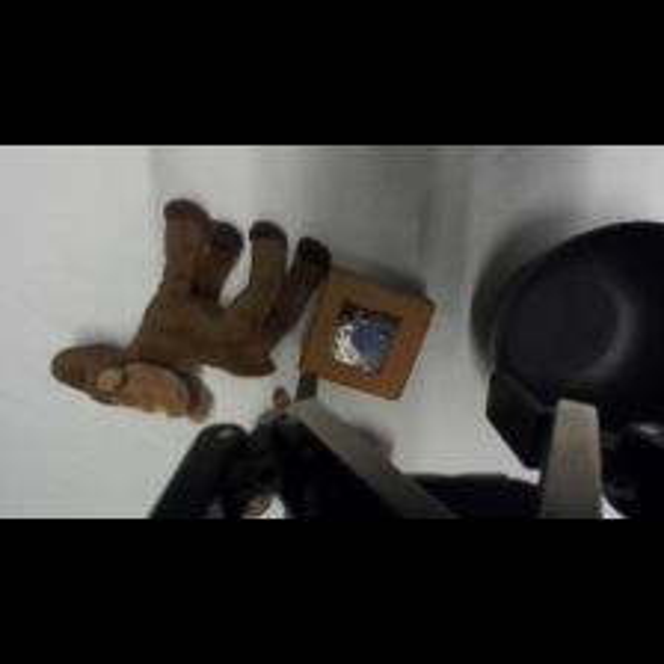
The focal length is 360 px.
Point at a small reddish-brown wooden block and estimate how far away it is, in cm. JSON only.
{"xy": [342, 286], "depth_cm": 28.4}
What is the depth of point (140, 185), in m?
0.303
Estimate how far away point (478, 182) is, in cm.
30.2
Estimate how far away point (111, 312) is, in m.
0.329
